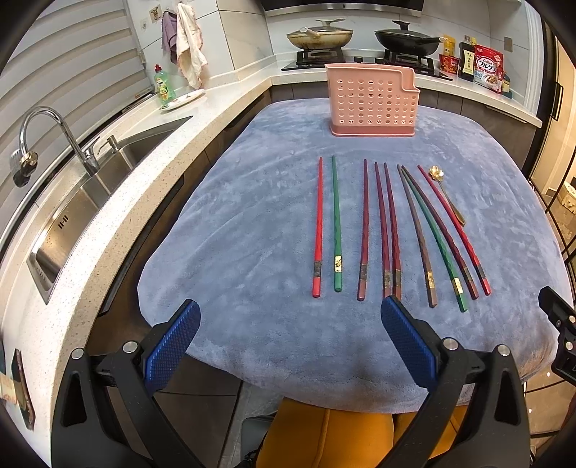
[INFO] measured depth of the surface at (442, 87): 553 millimeters
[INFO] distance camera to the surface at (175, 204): 372 millimeters
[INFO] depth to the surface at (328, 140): 403 millimeters
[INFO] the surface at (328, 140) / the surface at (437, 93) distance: 654 millimeters
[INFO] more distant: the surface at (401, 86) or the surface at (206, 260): The surface at (401, 86)
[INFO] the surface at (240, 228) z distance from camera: 290 millimeters
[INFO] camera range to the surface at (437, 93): 589 millimeters
